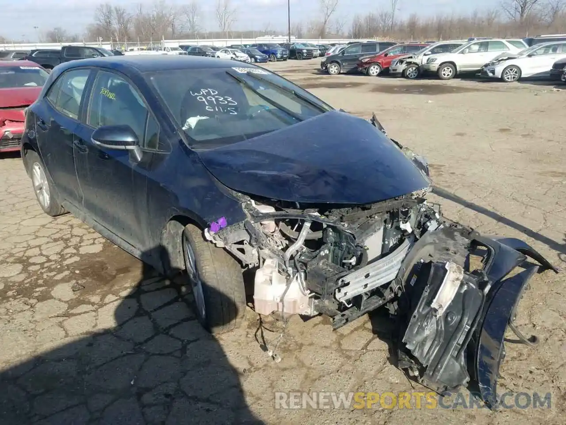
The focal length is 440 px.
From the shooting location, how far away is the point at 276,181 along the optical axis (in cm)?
271

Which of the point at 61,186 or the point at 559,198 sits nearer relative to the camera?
the point at 61,186

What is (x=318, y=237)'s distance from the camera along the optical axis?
282 centimetres

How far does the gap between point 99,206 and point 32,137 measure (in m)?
1.63

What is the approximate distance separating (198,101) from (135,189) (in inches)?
32.4

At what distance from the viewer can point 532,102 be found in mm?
12969

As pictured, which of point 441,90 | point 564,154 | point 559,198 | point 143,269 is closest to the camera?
point 143,269

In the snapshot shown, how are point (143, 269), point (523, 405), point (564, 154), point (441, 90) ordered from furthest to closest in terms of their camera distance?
point (441, 90) → point (564, 154) → point (143, 269) → point (523, 405)

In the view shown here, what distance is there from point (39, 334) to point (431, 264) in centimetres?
272

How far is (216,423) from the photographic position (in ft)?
7.89

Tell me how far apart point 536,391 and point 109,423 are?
95.2 inches

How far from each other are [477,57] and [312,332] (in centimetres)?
2030

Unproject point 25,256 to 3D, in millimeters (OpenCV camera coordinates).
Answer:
(-2498, 422, 4293)

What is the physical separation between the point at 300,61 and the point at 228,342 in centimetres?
4109

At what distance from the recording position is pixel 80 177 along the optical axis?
13.1 ft

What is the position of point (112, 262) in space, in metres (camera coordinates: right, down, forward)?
(-1.59, 0.47, 4.14)

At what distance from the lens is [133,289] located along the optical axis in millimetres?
3684

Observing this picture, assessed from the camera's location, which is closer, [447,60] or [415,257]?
[415,257]

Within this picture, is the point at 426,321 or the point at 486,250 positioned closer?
the point at 426,321

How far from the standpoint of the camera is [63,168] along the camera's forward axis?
427 cm

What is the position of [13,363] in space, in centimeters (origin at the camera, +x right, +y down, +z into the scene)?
(-174, 97, 286)

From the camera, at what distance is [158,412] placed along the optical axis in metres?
2.48

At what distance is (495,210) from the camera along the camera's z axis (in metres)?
5.00
